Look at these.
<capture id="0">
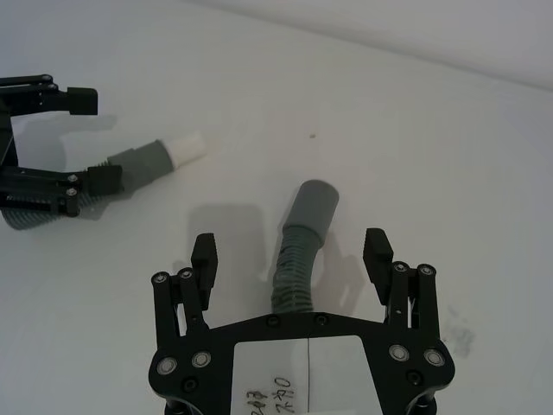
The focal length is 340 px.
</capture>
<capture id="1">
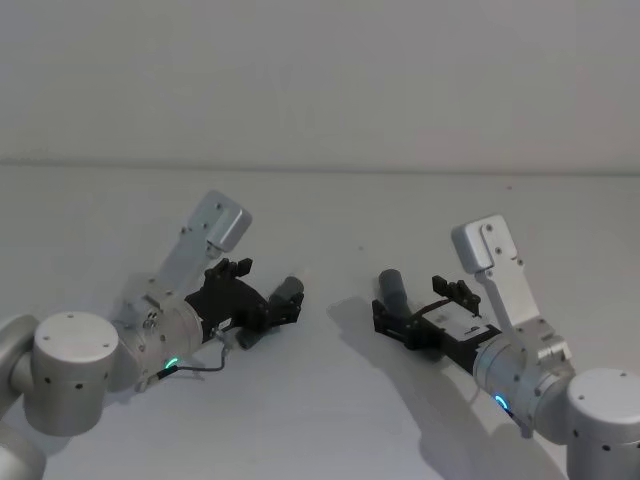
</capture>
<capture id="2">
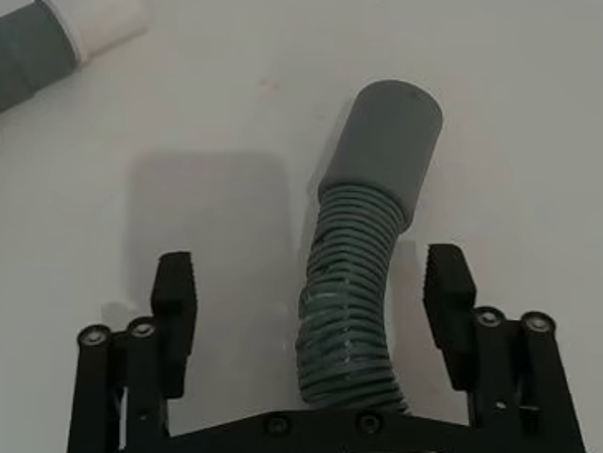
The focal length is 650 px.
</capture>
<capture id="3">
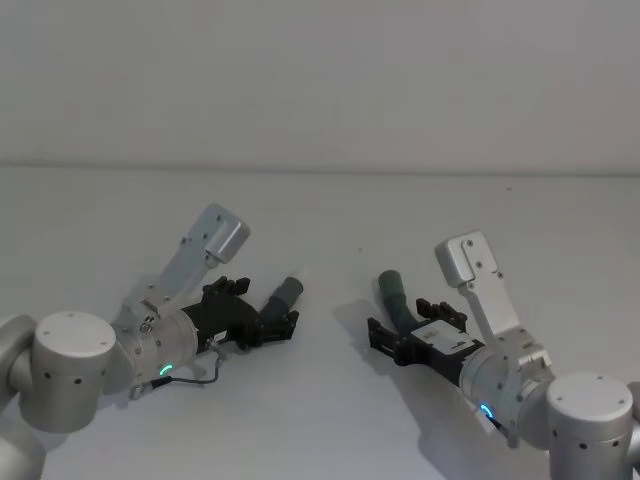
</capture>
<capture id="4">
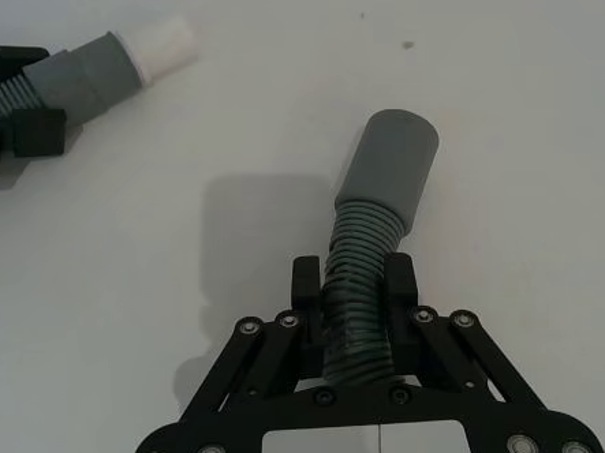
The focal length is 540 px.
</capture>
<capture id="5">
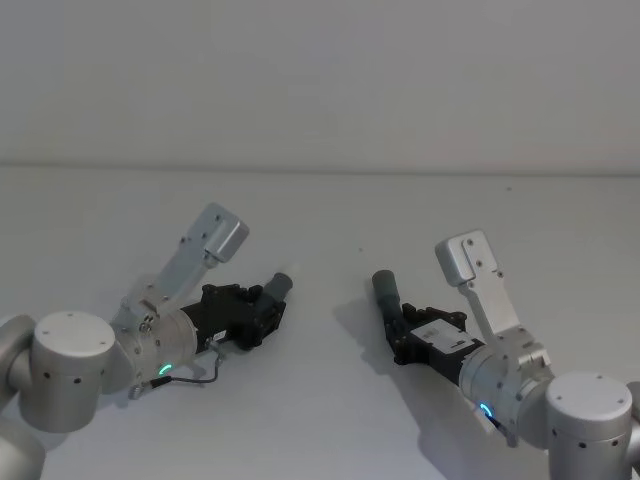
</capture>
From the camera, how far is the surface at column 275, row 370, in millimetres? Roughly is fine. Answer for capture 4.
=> about 138 mm
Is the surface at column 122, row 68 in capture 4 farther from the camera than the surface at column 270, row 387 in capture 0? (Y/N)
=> Y
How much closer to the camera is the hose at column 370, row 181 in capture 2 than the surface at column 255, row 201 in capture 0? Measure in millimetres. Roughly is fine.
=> 80 mm
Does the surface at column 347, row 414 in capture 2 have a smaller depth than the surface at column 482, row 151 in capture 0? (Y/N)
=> Y
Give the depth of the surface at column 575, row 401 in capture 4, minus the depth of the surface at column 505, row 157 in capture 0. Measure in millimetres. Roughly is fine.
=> -117 mm
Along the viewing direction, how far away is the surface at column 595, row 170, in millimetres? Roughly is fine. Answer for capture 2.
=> about 190 mm
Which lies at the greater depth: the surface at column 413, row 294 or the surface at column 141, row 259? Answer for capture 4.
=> the surface at column 141, row 259
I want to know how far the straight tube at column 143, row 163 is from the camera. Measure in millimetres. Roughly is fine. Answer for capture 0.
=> about 235 mm
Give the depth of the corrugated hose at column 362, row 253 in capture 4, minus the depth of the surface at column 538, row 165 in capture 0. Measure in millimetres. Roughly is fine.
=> -99 mm
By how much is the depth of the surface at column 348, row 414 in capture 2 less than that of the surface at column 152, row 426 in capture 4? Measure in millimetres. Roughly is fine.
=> 36 mm
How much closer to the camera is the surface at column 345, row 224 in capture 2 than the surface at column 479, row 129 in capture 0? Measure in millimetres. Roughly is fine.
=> 124 mm
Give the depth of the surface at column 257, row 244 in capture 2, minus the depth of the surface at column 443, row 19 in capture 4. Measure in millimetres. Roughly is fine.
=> -44 mm
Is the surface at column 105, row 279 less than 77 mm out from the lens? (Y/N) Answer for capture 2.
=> N
